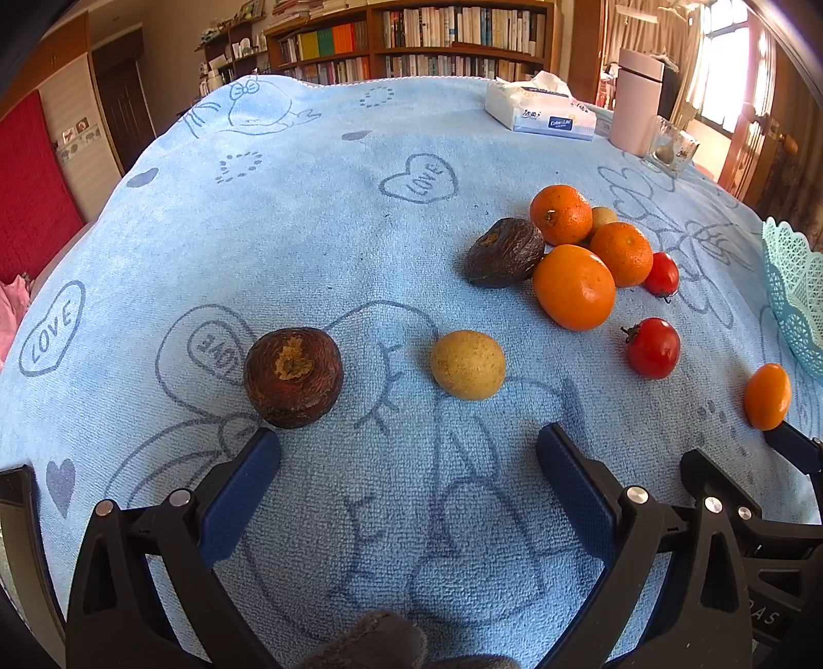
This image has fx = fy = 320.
<question>is the yellowish round fruit at (468, 364) less than 6 cm across
Return a boolean.</question>
<answer>true</answer>
<question>Answer right or left: where is the brown wrinkled fruit at (293, 376) relative to the dark fruit at (503, 252) in the photo?</question>
<answer>left</answer>
<question>To reach the yellowish round fruit at (468, 364), does the brown wrinkled fruit at (293, 376) need to go left or right, judging by the image?</question>
<answer>right</answer>
